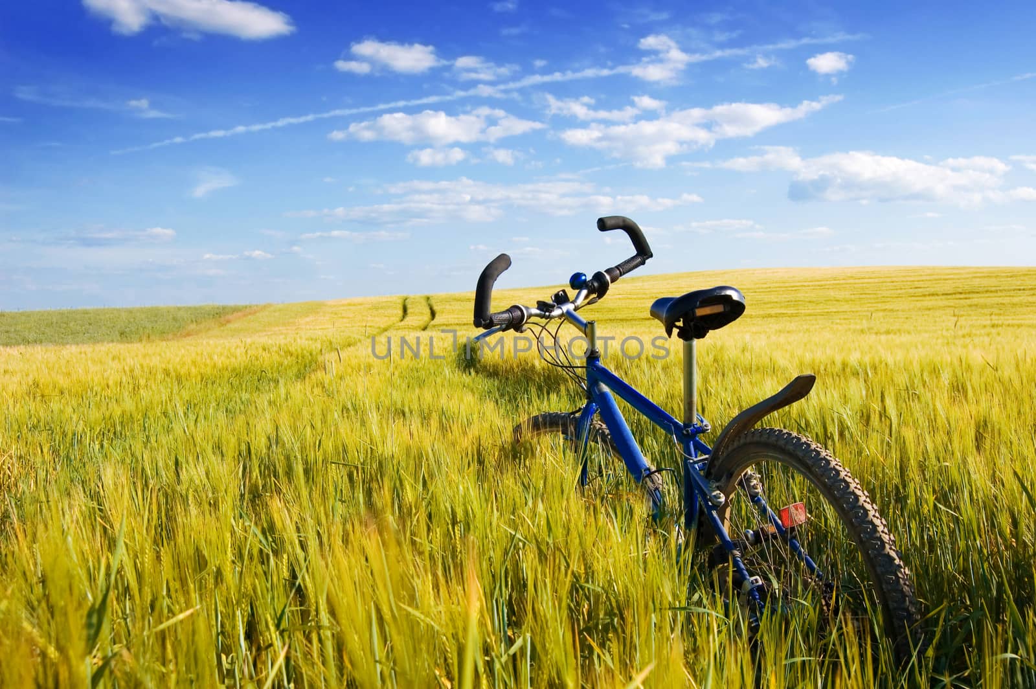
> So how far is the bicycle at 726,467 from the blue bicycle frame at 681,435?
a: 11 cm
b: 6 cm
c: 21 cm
a
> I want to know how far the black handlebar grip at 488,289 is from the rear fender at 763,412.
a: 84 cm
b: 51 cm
b
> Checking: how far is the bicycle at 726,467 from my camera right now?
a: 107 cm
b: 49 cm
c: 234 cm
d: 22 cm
a
